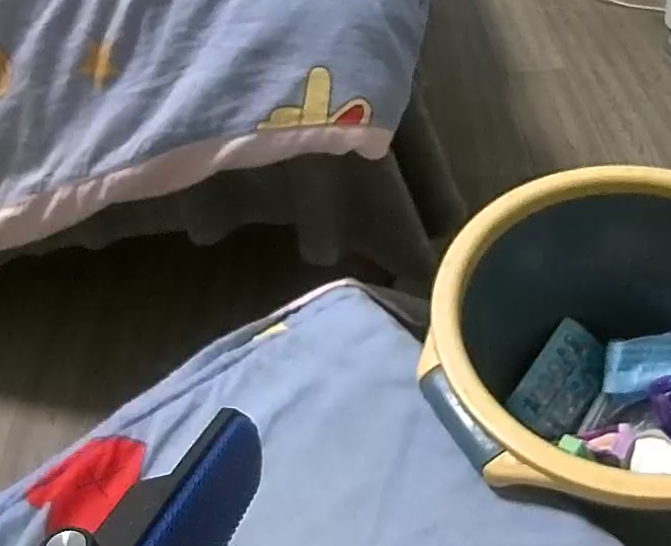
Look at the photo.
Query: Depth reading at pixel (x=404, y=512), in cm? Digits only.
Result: 31.1
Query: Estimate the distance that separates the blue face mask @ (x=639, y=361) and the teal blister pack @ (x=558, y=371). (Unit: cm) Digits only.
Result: 6.9
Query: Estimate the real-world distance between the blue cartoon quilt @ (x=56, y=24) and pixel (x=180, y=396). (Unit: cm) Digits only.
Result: 36.2
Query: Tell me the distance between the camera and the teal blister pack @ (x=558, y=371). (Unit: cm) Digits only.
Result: 49.4
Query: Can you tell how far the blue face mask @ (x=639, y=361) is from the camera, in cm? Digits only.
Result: 46.5
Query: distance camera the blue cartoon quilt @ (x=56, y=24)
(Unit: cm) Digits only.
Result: 50.9
